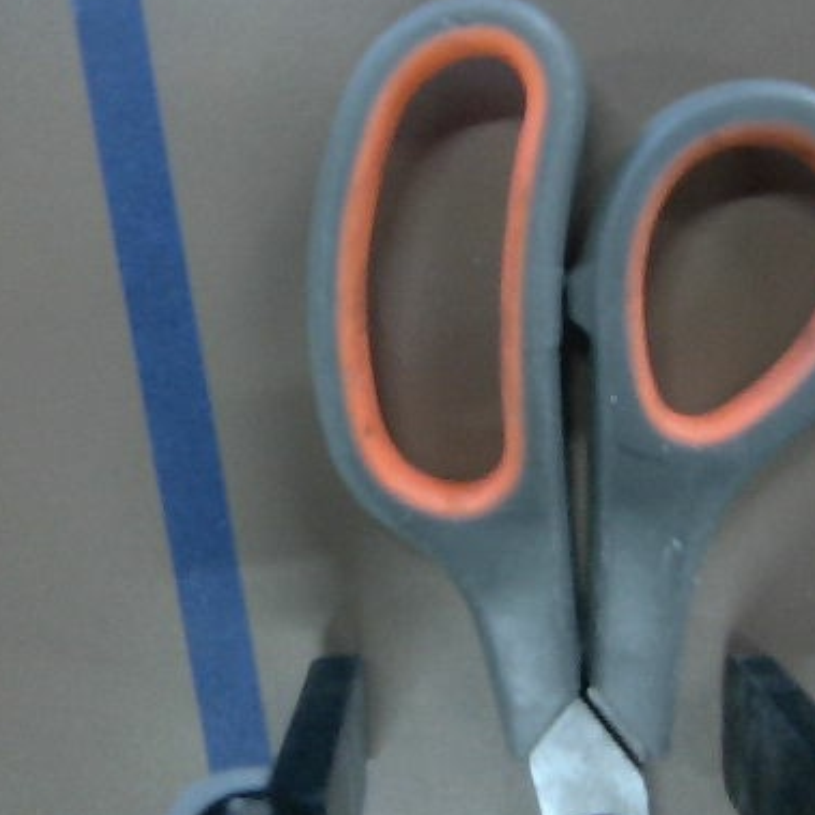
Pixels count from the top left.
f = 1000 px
- Can you tell me how I should move the hand, sideways, vertically and forward or back, to get to the handle at (497, 527), in cm? Reply in plain English.
- Estimate: 0.8 centimetres to the left, 3.6 centimetres up and 2.2 centimetres back.
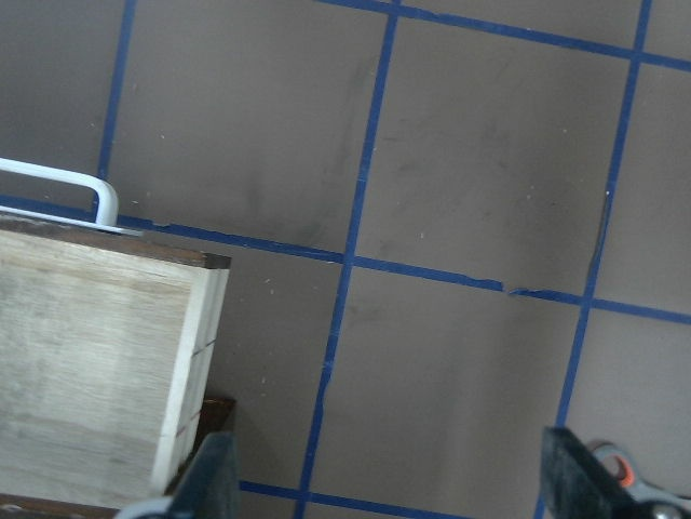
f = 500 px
- Can you tell me how I should move the hand, sideways, vertically and forward or back, to get to the handle at (106, 215), in cm? Reply in plain English.
- Estimate: 17.1 centimetres to the left, 7.0 centimetres up and 17.3 centimetres forward.
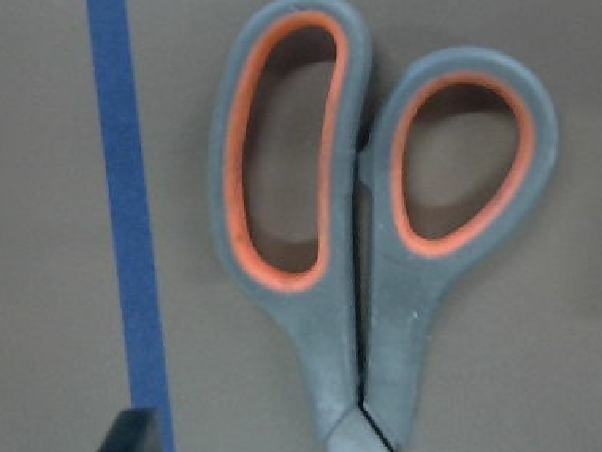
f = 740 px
- Can you tell me how I should move the hand, sideways, vertically and forward or back, to get to the handle at (309, 302), in cm? Reply in plain English.
- Estimate: 1.6 centimetres to the left, 2.4 centimetres up and 1.1 centimetres forward.
